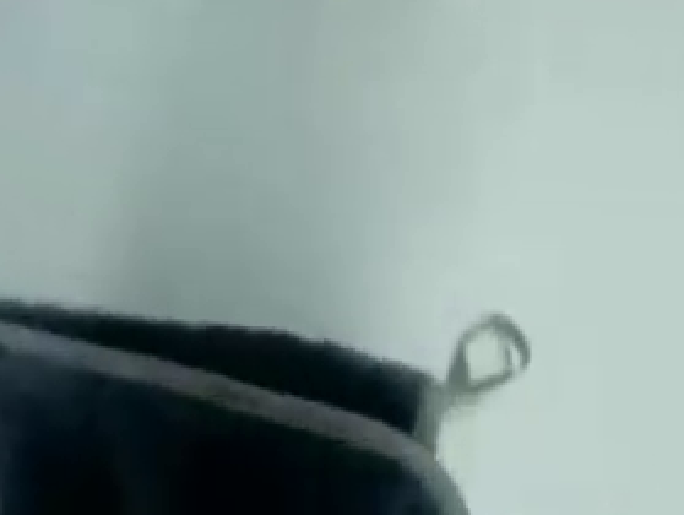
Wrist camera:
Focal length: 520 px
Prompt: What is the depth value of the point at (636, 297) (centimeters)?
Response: Estimated at 17.7 centimeters.

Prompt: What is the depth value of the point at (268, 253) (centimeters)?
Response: Estimated at 18.2 centimeters.

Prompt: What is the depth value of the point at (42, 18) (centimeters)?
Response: Estimated at 24.4 centimeters.

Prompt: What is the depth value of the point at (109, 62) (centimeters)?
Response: Estimated at 22.4 centimeters.

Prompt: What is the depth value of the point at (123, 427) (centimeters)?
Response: Estimated at 12.4 centimeters.

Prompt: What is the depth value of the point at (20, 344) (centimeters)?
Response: Estimated at 13.6 centimeters.

